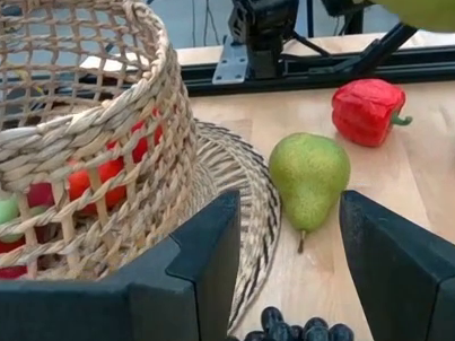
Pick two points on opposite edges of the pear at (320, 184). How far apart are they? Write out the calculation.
Actual span ~ 6.9 cm
Edges: (281, 198), (349, 174)
Span in the image = sqrt((349 - 281)**2 + (198 - 174)**2) = 72 px
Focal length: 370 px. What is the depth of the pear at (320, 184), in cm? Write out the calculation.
Distance from the camera = focal length * actual span / span in the image = 370 * 6.9 / 72 = 35.5 cm
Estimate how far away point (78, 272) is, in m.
0.231
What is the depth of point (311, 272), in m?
0.324
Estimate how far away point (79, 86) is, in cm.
45.5
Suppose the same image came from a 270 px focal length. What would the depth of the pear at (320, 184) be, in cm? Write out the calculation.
Distance from the camera = focal length * actual span / span in the image = 270 * 6.9 / 72 = 25.9 cm
